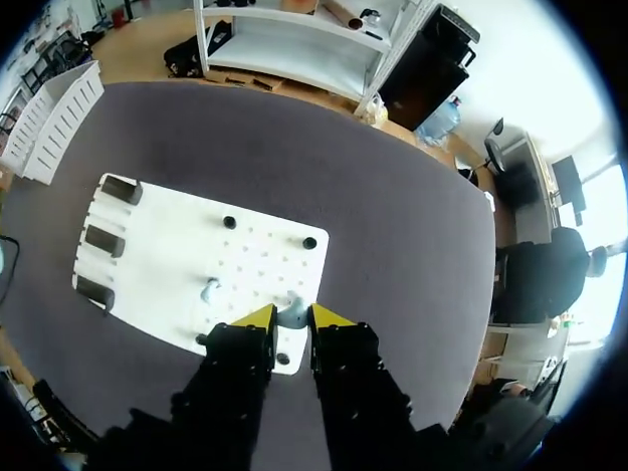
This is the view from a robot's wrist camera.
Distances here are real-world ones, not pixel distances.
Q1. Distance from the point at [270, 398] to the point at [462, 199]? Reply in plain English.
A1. Somewhere around 41.7 centimetres.

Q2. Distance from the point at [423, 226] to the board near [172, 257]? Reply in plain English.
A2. Somewhere around 31.0 centimetres.

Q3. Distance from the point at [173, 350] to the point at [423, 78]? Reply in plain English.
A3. Somewhere around 156.4 centimetres.

